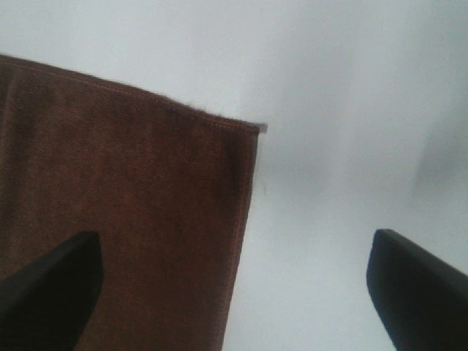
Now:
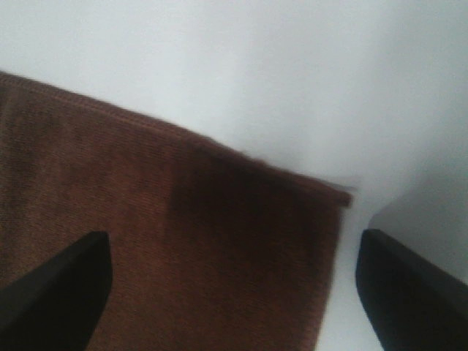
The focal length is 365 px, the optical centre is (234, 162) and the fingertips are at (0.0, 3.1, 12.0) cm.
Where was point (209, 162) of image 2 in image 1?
[165, 114]
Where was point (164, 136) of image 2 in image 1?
[132, 97]
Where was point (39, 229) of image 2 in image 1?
[37, 179]
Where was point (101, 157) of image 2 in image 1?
[85, 117]
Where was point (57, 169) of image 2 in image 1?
[51, 129]
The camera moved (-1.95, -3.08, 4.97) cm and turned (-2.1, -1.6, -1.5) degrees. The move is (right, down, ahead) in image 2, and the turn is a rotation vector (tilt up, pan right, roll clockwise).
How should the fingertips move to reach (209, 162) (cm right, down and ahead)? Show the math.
Same point in image 1: (165, 114)
Lens distortion: small
Corrected for the turn = (165, 114) rotated by (2.1, 1.6, 1.5) degrees = (177, 99)
Parallax in y = 99 - 162 = -63 px
Pixels from centre = 99 - 162 = -63 px
Depth = (focal length × move down - pixels from centre × move ahead) / parallax = (365 × (-3.08) - (-63) × 4.97) / (-63) = (-1124.2 - (-313.11)) / (-63) = -811.09 / (-63) = 12.9 cm
Right of the camera = (x - centre x) × depth / focal length = (209 - 234) × 12.9 / 365 = -0.9 cm
Down from the camera = (y - centre y) × depth / focal length = (162 - 162) × 12.9 / 365 = 0.0 cm
From the fingertips = (right, down, depth) - fingertips = (-0.9, 0.0, 12.9) - (0.0, 3.1, 12.0) = (-0.9, -3.1, 0.9) cm
Would closing now pinch that exact spot? no
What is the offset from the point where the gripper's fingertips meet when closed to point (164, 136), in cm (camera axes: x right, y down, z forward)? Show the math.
Same point in image 1: (132, 97)
Lens distortion: small
Corrected for the turn = (132, 97) rotated by (2.1, 1.6, 1.5) degrees = (144, 81)
Parallax in y = 81 - 136 = -55 px
Pixels from centre = 81 - 162 = -81 px
Depth = (focal length × move down - pixels from centre × move ahead) / parallax = (365 × (-3.08) - (-81) × 4.97) / (-55) = (-1124.2 - (-402.57)) / (-55) = -721.63 / (-55) = 13.1 cm
Right of the camera = (x - centre x) × depth / focal length = (164 - 234) × 13.1 / 365 = -2.5 cm
Down from the camera = (y - centre y) × depth / focal length = (136 - 162) × 13.1 / 365 = -0.9 cm
From the fingertips = (right, down, depth) - fingertips = (-2.5, -0.9, 13.1) - (0.0, 3.1, 12.0) = (-2.5, -4.0, 1.1) cm
Would closing now pinch that exact spot? no
